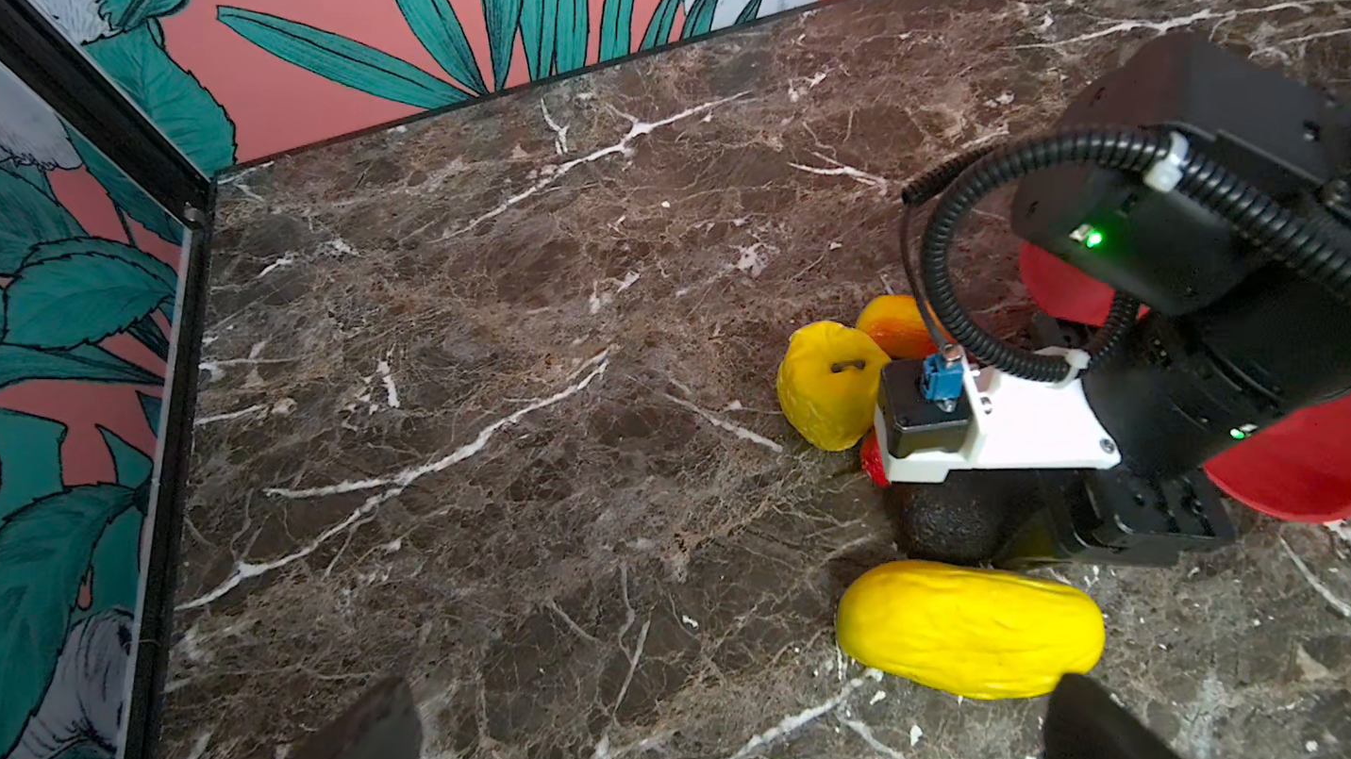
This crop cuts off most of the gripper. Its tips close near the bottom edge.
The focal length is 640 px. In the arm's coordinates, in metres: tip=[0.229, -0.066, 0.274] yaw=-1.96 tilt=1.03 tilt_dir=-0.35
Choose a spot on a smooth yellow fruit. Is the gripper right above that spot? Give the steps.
Smooth yellow fruit: pixel (982, 635)
Where the gripper would land: (761, 755)
Error right in the picture ≈ 0.106 m
Error up in the picture ≈ 0.044 m
Picture right, in the arm's axes = (cos(yaw), sin(yaw)) = (cos(-1.96), sin(-1.96)) = (-0.379, -0.925)
Picture up, in the arm's axes = (-sin(yaw), cos(yaw)) = (0.925, -0.379)
Move = error right × picture right + error up × picture up = 0.106 × (-0.379, -0.925) + 0.044 × (0.925, -0.379) = (0.001, -0.115) m
New position = tip + move = (0.229, -0.066) + (0.001, -0.115) = (0.230, -0.181) m
Distance to move = √(0.001² + (-0.115)²) = 0.115 m
Lined up (within 0.02 m)? 0.115 ≥ 0.02, so no
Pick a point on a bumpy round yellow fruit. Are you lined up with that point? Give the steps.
Bumpy round yellow fruit: pixel (831, 368)
Where the gripper would land: (761, 755)
Error right in the picture ≈ 0.045 m
Error up in the picture ≈ 0.169 m
Picture right, in the arm's axes = (cos(yaw), sin(yaw)) = (cos(-1.96), sin(-1.96)) = (-0.379, -0.925)
Picture up, in the arm's axes = (-sin(yaw), cos(yaw)) = (0.925, -0.379)
Move = error right × picture right + error up × picture up = 0.045 × (-0.379, -0.925) + 0.169 × (0.925, -0.379) = (0.139, -0.106) m
New position = tip + move = (0.229, -0.066) + (0.139, -0.106) = (0.368, -0.172) m
Distance to move = √(0.139² + (-0.106)²) = 0.175 m
Lined up (within 0.02 m)? 0.175 ≥ 0.02, so no
